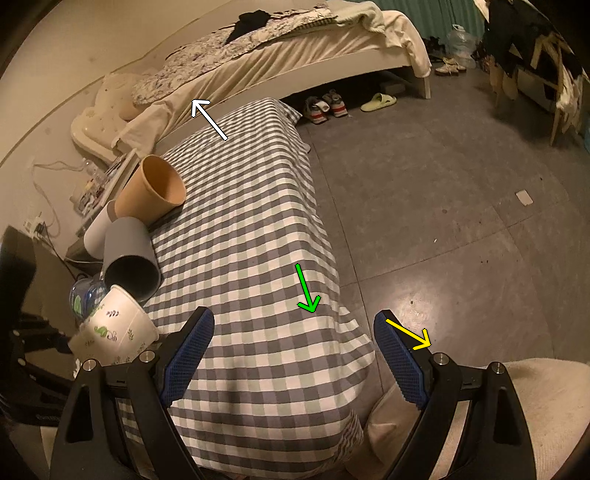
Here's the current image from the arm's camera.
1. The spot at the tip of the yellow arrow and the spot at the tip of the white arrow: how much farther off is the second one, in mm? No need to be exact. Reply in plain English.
Close to 444 millimeters.
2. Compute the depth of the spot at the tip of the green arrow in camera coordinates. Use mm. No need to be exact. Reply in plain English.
It's about 158 millimeters away.
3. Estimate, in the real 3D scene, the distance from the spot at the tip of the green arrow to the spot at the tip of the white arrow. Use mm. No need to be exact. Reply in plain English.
About 1298 millimeters, straight-line.
